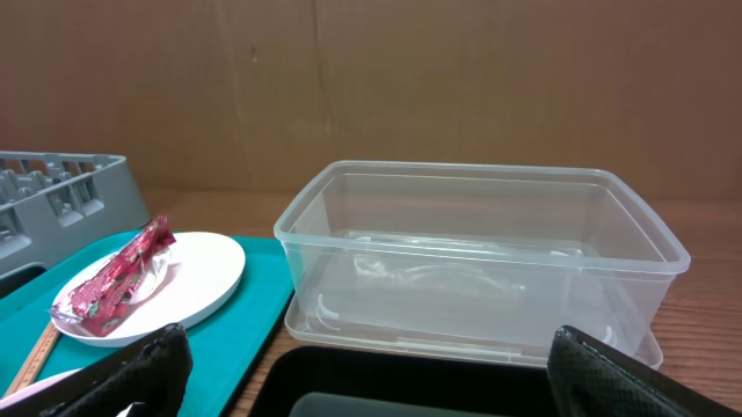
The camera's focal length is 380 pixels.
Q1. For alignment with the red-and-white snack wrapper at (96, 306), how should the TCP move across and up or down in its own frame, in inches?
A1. Left 9.8 inches and down 6.0 inches.

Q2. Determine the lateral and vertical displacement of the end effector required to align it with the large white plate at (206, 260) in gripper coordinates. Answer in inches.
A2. Left 7.8 inches and down 7.0 inches.

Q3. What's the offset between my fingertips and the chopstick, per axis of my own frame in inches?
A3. Left 11.4 inches, down 7.3 inches and forward 6.3 inches.

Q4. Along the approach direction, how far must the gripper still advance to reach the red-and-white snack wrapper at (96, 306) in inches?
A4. 7.8 inches.

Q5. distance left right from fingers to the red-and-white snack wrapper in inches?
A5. Left 9.8 inches.

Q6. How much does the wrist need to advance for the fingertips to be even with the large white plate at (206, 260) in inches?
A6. 12.5 inches.

